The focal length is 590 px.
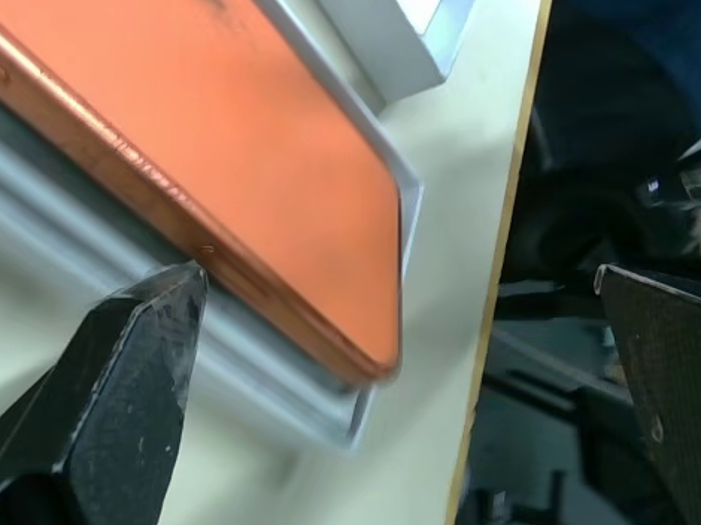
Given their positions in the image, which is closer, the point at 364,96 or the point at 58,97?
the point at 58,97

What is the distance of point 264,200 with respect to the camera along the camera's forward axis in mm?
120

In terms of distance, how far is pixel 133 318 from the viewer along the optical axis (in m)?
0.071

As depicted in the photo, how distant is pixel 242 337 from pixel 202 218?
0.027m

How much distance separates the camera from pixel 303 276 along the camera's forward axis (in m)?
0.120

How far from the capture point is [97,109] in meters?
0.091

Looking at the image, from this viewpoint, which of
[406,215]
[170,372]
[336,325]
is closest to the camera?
[170,372]

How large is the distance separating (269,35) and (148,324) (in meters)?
0.104

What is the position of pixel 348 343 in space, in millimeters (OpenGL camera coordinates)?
(-1, -17, -127)

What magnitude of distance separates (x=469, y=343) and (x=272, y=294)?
0.403 feet

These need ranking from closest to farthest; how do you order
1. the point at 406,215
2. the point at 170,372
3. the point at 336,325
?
the point at 170,372
the point at 336,325
the point at 406,215

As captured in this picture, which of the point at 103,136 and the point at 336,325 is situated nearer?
the point at 103,136

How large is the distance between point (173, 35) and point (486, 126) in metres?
0.209

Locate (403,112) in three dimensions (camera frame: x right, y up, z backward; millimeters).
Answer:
(21, 60, -234)

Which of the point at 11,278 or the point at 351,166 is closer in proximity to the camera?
the point at 11,278

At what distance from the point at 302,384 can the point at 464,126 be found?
18.6cm

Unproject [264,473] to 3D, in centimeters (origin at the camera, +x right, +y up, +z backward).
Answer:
(-1.9, -4.6, -12.8)

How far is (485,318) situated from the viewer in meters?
0.237

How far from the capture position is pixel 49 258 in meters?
0.094

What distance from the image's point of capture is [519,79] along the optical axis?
0.349 metres

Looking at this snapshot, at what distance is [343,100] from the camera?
17.5cm

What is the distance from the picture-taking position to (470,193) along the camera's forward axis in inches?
10.19

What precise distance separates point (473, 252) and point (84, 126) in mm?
181
